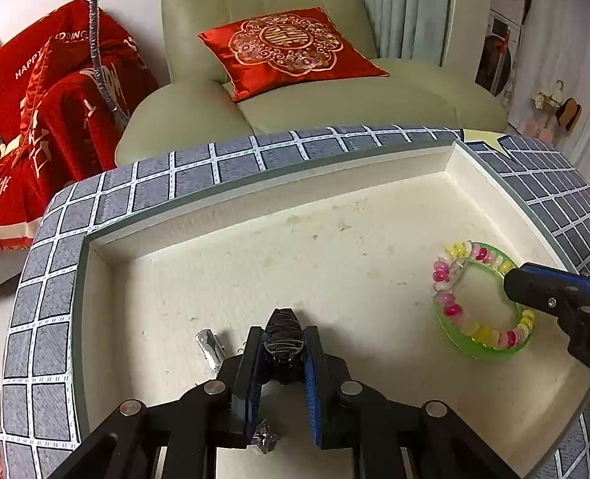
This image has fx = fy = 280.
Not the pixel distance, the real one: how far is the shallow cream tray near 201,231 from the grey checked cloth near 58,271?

They're about 12.7 cm apart.

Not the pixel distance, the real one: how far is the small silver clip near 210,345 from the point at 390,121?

They're about 52.0 cm apart.

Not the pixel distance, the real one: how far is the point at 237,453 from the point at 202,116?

They're about 49.8 cm apart.

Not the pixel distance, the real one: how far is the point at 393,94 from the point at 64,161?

They're about 78.7 cm apart.

